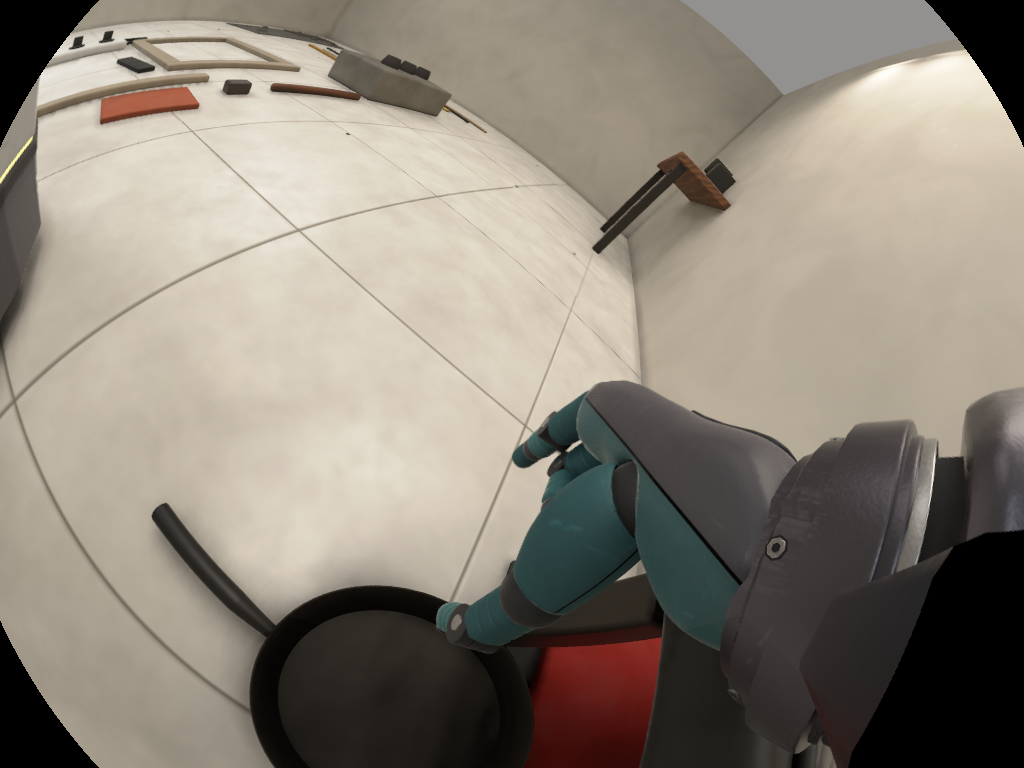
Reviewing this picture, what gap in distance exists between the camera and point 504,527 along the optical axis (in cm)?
39.7

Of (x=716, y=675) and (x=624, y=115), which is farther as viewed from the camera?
(x=624, y=115)

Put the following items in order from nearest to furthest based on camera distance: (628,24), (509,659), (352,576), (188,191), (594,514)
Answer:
(594,514), (509,659), (352,576), (188,191), (628,24)

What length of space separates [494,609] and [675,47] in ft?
12.705

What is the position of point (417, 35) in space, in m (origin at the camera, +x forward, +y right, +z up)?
(2.189, -1.027, 3.786)

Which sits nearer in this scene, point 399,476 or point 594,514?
point 594,514

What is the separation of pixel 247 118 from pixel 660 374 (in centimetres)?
137.2

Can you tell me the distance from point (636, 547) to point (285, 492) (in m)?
0.315

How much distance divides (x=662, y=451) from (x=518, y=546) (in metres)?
0.373

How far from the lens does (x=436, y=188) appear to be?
87.4cm

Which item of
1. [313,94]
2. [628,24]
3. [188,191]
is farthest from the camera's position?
[628,24]

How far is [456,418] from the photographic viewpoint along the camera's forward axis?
452mm

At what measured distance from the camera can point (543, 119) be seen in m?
2.565

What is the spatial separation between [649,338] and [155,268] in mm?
1283

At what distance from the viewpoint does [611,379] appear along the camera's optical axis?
2.737 feet

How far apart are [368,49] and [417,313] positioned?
14.726 ft

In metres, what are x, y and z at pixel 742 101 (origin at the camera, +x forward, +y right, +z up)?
(1.840, 2.136, 2.618)

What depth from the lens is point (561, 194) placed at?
2202mm

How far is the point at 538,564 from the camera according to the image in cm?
8.1

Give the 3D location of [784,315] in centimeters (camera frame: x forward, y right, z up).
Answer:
(56.7, 59.7, 15.0)

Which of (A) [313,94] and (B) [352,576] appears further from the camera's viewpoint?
(A) [313,94]

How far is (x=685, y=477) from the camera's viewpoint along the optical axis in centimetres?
6.0

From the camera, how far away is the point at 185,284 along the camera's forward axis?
0.893ft
